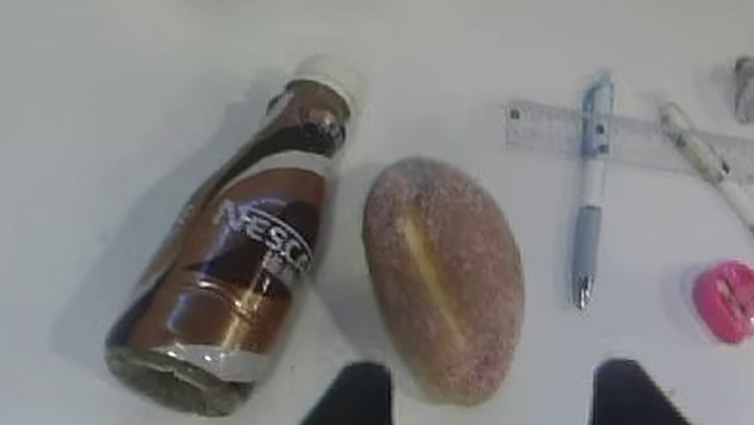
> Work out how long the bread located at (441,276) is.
11.0 centimetres.
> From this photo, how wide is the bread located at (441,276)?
6.3 centimetres.
